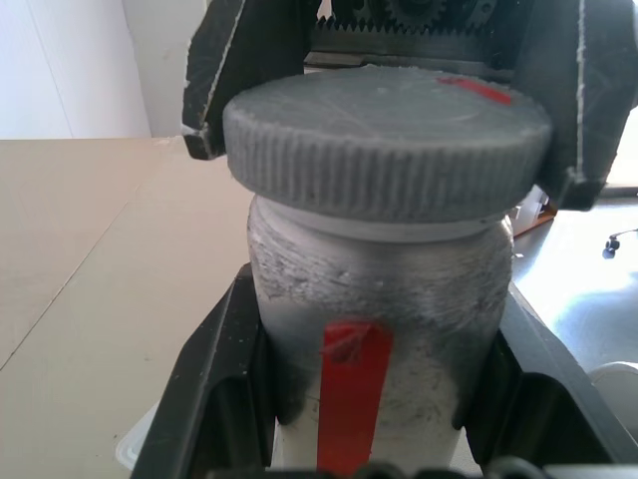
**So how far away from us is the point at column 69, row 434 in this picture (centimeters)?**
Close to 22.0cm.

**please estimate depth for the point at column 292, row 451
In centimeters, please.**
7.6cm from the camera.

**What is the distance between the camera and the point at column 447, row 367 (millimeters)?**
I'd estimate 60mm.

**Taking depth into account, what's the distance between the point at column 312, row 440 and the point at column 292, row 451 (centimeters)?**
Estimated: 0.9cm.

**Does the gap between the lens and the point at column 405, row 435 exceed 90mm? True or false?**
false

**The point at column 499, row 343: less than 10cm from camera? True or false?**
true

